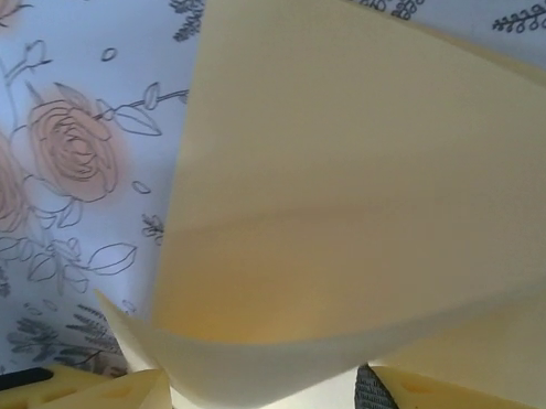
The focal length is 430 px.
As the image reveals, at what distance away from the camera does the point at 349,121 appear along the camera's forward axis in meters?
0.078

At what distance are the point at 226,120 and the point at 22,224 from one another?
78mm

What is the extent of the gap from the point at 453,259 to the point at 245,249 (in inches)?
1.72

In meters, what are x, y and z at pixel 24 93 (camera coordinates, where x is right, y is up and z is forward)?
(-0.059, 0.027, 0.102)

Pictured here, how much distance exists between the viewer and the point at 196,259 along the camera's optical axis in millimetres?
105

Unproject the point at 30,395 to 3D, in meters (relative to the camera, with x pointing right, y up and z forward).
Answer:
(-0.072, -0.056, 0.122)

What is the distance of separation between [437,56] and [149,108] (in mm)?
57

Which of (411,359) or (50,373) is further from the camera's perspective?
(50,373)

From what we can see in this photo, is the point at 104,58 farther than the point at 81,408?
Yes

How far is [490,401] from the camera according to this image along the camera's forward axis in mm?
71

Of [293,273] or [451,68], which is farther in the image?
[293,273]

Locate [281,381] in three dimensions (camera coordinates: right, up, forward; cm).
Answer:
(0.2, -4.7, 11.1)

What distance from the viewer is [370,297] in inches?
3.61

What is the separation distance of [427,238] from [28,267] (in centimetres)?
11.9

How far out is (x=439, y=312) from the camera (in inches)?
3.43

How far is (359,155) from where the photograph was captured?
0.080 m

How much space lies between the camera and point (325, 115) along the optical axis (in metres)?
0.079

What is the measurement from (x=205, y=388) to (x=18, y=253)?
0.072 meters

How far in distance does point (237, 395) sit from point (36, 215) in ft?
0.250

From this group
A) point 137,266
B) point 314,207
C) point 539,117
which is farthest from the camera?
point 137,266

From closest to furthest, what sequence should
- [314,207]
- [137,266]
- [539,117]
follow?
[539,117], [314,207], [137,266]

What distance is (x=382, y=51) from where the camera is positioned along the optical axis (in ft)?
0.234

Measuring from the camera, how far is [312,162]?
0.275 ft
